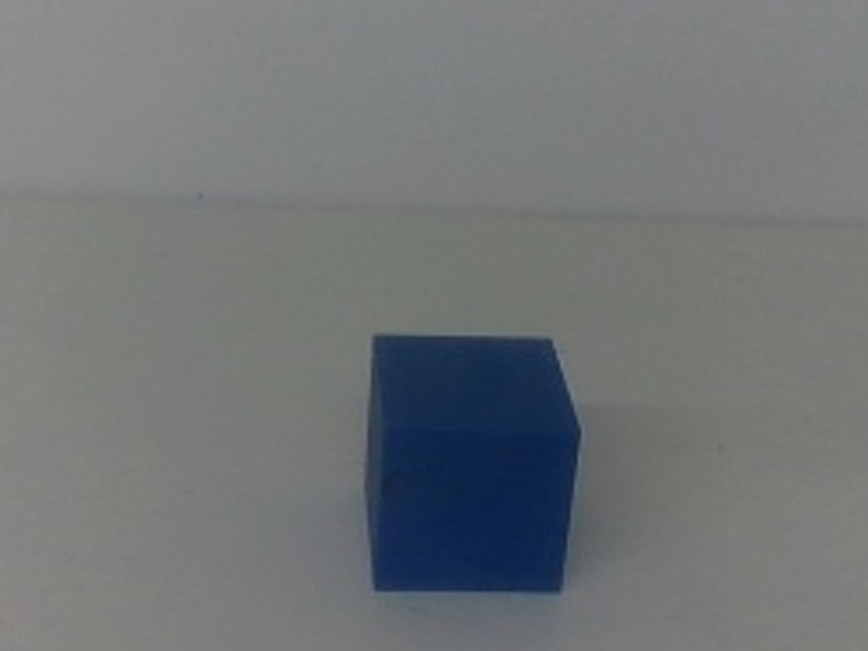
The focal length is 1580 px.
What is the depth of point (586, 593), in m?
0.42
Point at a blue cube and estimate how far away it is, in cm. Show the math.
Position in the image: (474, 460)
Edges: (469, 588), (476, 336)
Span in the image = √((476 − 469)² + (588 − 336)²) = 252 px
True span ≈ 6.7 cm
Depth = focal length × true span / span in the image = 1580 × 6.7 / 252 = 42.0 cm
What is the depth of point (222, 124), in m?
0.61
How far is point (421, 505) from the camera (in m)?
0.40
